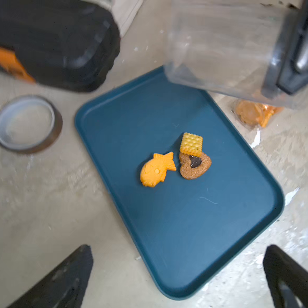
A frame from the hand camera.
Is the yellow square cracker at (191, 142) within a radius of 42 cm around the gripper fingertips? Reply YES or NO.
YES
fingers to the brown heart at (192, 162) how far
Approx. 18.4 cm
How far does the hand need to go straight ahead to be even with the orange fish at (158, 169)?
Approx. 16.1 cm
Do we move right or left to line up with the orange fish at (158, 169)?
Left
